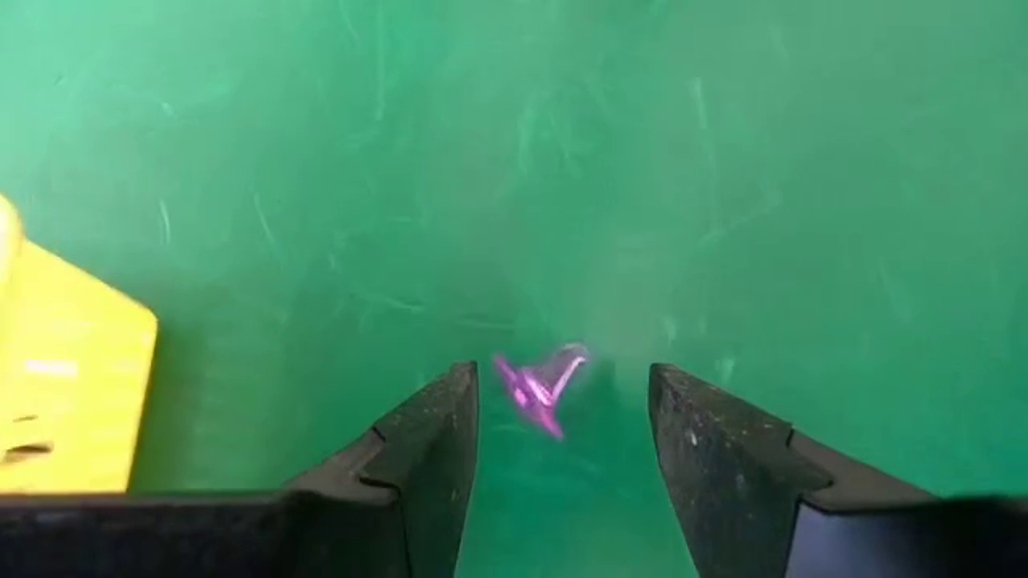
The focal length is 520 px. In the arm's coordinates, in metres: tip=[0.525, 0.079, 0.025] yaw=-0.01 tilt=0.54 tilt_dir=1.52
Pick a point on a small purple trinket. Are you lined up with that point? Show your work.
Small purple trinket: at (534, 382)
Going straight down, the gripper lands at: (557, 386)
Gap right in the image ≈ -0.006 m
Gap up in the image ≈ 0.001 m
Image right, in the arm's axes = (cos(yaw), sin(yaw)) = (cos(-0.01), sin(-0.01)) = (1.000, -0.010)
Image up, in the arm's axes = (-sin(yaw), cos(yaw)) = (0.010, 1.000)
Move = gap right * image right + gap up * image up = -0.006 * (1.000, -0.010) + 0.001 * (0.010, 1.000) = (-0.006, 0.001) m
Target = tip + move = (0.525, 0.079) + (-0.006, 0.001) = (0.519, 0.080) m
Length of the move = sqrt((-0.006)^2 + 0.001^2) = 0.006 m
Lined up (within 0.02 m)? 0.006 < 0.02, so yes
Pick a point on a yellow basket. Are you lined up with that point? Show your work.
Yellow basket: at (76, 329)
Going straight down, the gripper lands at: (557, 386)
Gap right in the image ≈ -0.093 m
Gap up in the image ≈ 0.009 m
Image right, in the arm's axes = (cos(yaw), sin(yaw)) = (cos(-0.01), sin(-0.01)) = (1.000, -0.010)
Image up, in the arm's axes = (-sin(yaw), cos(yaw)) = (0.010, 1.000)
Move = gap right * image right + gap up * image up = -0.093 * (1.000, -0.010) + 0.009 * (0.010, 1.000) = (-0.093, 0.010) m
Target = tip + move = (0.525, 0.079) + (-0.093, 0.010) = (0.432, 0.089) m
Length of the move = sqrt((-0.093)^2 + 0.010^2) = 0.094 m
Lined up (within 0.02 m)? 0.094 >= 0.02, so no
